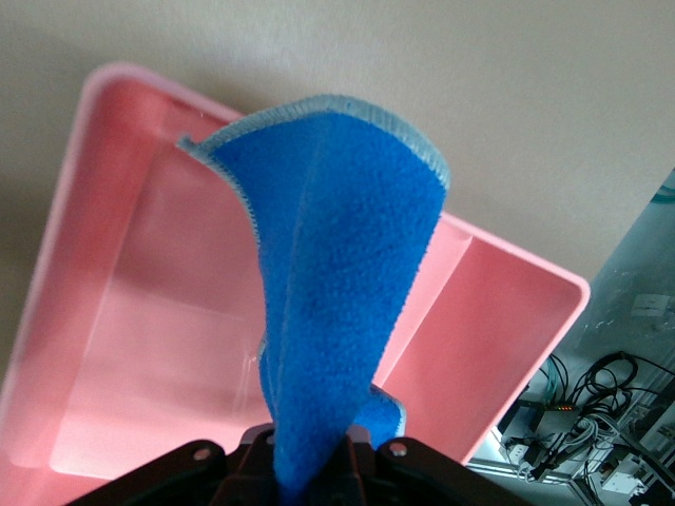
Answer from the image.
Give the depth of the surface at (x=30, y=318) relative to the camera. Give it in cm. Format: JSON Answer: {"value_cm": 15.8}
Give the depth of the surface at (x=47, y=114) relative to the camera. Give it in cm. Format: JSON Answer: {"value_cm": 21.8}
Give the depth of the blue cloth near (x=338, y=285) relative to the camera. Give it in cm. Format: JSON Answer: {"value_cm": 10.0}
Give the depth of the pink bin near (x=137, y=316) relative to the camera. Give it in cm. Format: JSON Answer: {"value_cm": 27.4}
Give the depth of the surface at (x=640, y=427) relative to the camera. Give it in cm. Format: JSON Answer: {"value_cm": 154.4}
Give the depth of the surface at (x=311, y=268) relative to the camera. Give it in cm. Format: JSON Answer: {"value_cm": 10.1}
